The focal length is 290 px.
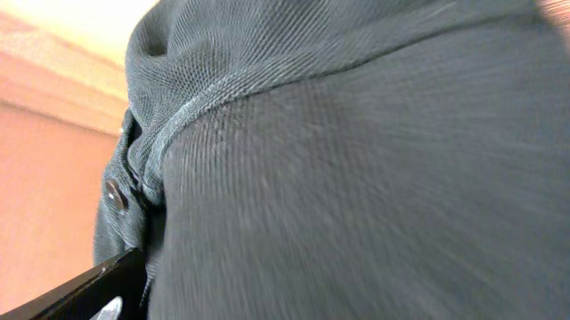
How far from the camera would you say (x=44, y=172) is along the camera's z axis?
1.350ft

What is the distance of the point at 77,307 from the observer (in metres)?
0.065

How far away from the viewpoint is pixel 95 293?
7.1cm

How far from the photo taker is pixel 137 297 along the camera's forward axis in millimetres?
90

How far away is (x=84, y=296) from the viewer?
67mm
